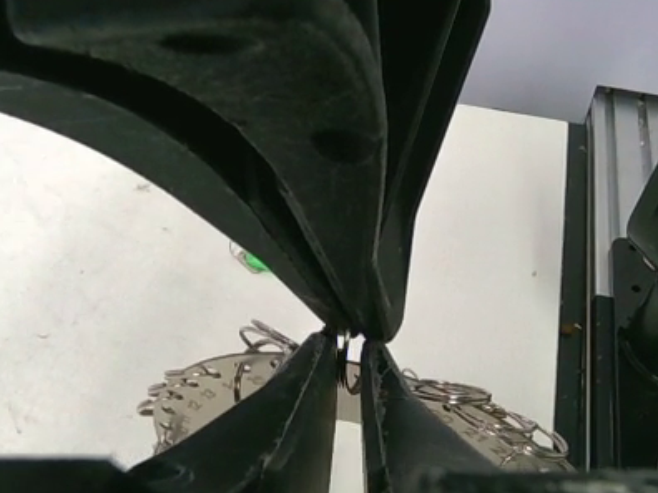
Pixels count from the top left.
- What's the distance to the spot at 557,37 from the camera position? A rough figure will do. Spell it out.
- fifty-eight centimetres
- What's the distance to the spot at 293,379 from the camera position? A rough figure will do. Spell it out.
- eleven centimetres
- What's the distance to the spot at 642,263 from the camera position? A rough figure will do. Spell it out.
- forty-four centimetres
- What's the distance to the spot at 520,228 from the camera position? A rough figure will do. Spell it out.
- forty-eight centimetres
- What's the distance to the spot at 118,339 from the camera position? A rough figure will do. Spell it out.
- forty-one centimetres
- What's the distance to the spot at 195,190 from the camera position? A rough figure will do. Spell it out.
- ten centimetres
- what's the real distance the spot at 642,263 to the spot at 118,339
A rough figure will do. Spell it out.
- thirty-five centimetres
